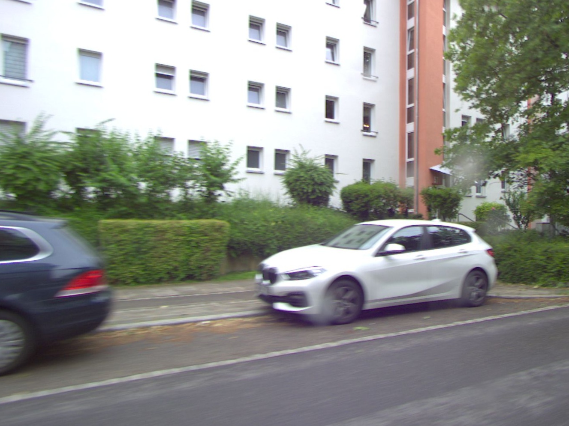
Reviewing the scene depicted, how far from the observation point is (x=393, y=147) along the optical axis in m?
21.1

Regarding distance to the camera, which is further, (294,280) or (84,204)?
(84,204)

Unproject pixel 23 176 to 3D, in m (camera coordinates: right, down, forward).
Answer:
(-6.22, -0.84, 10.86)

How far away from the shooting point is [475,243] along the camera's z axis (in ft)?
23.2

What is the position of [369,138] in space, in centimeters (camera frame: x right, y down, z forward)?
(421, -357, 2052)

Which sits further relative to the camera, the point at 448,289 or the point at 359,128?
the point at 359,128

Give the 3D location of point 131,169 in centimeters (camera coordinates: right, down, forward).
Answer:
(-398, -111, 1159)

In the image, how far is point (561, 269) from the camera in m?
8.33

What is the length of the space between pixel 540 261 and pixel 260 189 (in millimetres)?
11571

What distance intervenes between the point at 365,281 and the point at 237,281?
5.36m

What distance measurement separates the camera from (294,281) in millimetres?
5745

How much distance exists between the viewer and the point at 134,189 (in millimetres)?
11671

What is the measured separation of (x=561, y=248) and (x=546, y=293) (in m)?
1.96

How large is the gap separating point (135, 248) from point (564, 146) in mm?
10473

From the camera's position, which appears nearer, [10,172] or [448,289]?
[448,289]

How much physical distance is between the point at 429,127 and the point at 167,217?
1403 cm

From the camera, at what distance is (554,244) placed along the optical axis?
8.88 meters

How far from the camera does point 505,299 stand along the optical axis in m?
7.11

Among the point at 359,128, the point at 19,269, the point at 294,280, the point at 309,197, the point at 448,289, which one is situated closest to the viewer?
the point at 19,269

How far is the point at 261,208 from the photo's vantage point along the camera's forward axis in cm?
1387

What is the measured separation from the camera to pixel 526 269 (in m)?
9.10

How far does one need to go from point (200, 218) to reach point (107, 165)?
8.42 ft

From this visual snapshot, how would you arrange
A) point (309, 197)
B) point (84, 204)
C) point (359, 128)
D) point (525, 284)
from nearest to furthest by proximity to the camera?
point (525, 284) < point (84, 204) < point (309, 197) < point (359, 128)
